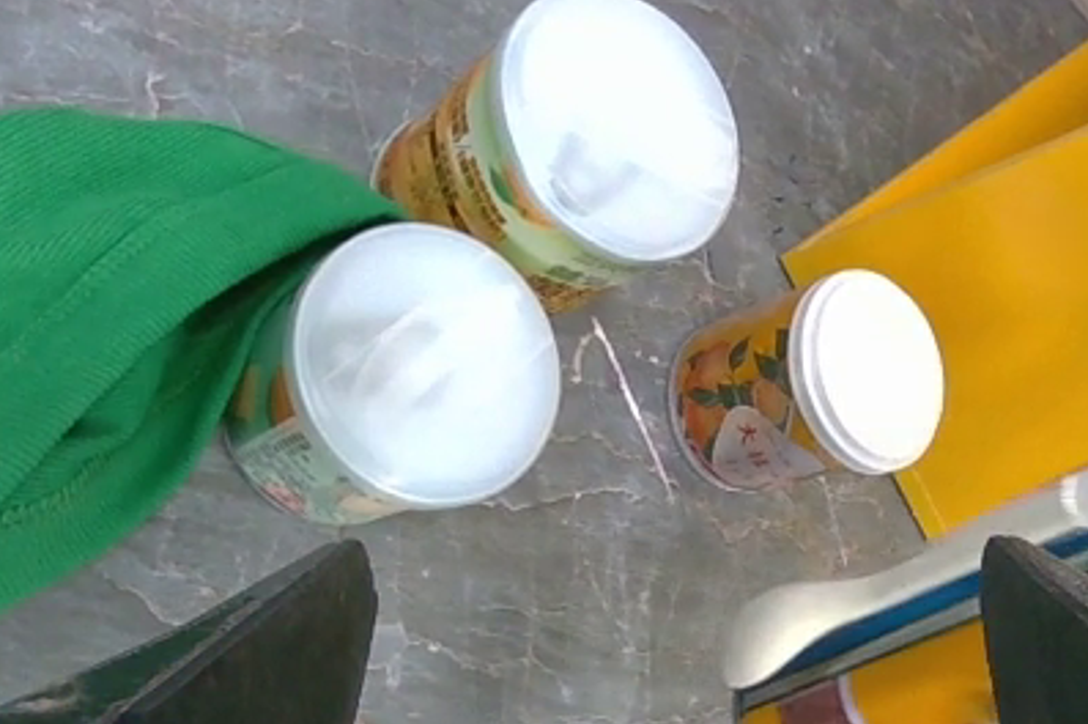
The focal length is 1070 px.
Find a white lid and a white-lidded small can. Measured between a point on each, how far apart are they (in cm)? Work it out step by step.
White lid: at (612, 100), depth ~ 27.9 cm
White-lidded small can: at (582, 152), depth ~ 27.3 cm
Difference in the image plane ~ 1.7 cm
Depth difference = 27.9 - 27.3 = 0.6 cm
Distance = sqrt(difference in the image plane**2 + depth difference**2) = sqrt(1.7**2 + 0.6**2) = 1.8 cm
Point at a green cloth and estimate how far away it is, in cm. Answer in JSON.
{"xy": [23, 346], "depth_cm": 22.2}
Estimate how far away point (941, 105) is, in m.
0.521
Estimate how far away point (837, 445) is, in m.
0.330
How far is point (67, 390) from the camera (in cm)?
22.0
